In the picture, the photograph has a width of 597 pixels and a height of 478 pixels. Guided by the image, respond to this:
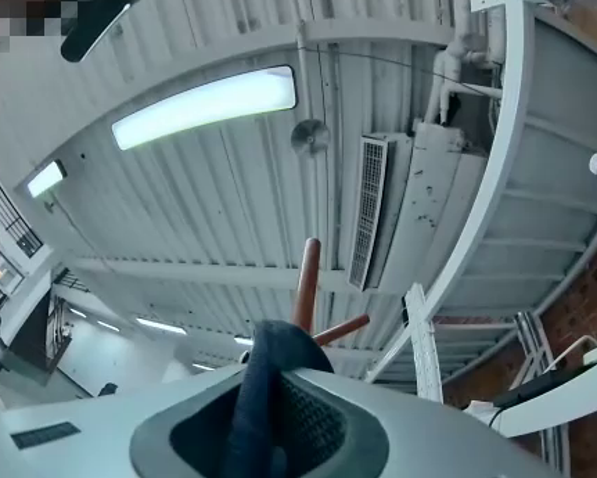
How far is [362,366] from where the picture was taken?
367.9cm

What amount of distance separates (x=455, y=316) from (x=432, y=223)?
0.709m

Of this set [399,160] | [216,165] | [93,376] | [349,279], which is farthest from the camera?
[93,376]

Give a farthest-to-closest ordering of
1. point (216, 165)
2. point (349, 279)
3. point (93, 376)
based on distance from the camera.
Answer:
point (93, 376), point (349, 279), point (216, 165)

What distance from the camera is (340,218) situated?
5.775 ft

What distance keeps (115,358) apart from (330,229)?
21.432 feet

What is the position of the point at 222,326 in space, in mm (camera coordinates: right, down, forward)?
(-1367, 1583, 3421)

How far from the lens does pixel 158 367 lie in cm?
388.2

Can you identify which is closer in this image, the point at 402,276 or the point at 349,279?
the point at 402,276

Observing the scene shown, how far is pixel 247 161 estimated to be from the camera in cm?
151.4

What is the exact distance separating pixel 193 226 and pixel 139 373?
484.9 cm

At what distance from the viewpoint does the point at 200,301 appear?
9.717 ft

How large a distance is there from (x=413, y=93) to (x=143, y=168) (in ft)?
7.125

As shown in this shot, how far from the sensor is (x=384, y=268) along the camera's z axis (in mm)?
1643

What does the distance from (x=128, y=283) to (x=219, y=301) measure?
194.0cm

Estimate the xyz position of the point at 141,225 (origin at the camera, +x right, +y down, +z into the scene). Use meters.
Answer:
(-1.808, -0.206, 2.049)

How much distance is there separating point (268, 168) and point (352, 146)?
61.4cm

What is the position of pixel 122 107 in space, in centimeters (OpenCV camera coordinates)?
(-137.4, -113.9, 122.8)

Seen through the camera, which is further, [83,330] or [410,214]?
[83,330]

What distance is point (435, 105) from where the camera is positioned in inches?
37.84

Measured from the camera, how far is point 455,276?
546 mm

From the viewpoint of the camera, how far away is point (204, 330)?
3658 mm

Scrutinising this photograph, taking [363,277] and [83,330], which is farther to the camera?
[83,330]
